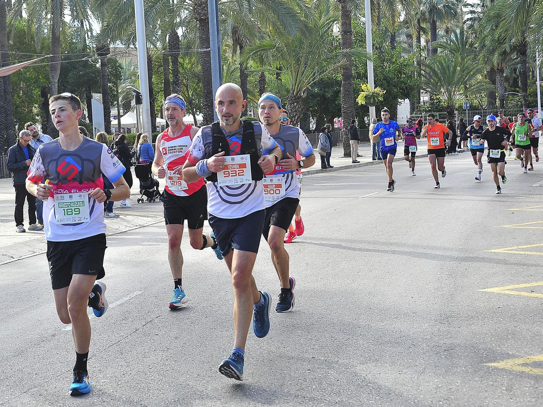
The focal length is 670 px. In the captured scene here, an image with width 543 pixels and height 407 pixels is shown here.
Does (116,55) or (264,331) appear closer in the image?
(264,331)

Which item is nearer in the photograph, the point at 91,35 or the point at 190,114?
the point at 91,35

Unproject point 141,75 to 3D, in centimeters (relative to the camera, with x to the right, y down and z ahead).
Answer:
(-413, -410, 2124)

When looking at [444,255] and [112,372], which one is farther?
[444,255]

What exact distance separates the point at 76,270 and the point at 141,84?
58.4 ft

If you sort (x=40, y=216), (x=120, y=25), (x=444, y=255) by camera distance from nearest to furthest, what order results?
1. (x=444, y=255)
2. (x=40, y=216)
3. (x=120, y=25)

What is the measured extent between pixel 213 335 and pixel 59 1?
31407mm

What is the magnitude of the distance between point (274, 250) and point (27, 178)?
90.0 inches

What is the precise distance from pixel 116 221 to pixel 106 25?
668 inches

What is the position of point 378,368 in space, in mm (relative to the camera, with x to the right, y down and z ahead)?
(706, 1093, 4426)

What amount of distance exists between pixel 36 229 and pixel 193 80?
5079 cm

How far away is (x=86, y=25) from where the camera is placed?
3686 cm

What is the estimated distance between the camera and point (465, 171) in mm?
22459

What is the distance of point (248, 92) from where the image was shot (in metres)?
44.5

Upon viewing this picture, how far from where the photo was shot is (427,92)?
6331 centimetres

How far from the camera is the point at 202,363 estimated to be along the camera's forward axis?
465 centimetres

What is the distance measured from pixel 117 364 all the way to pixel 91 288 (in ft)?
2.31

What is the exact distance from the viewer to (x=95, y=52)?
48.6 meters

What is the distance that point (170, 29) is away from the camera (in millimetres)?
30204

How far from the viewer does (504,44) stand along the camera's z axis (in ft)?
162

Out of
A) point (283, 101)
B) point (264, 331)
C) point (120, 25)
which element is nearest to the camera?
point (264, 331)

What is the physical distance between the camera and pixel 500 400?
384cm

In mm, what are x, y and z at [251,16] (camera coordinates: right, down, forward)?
(-846, -7708, 27524)
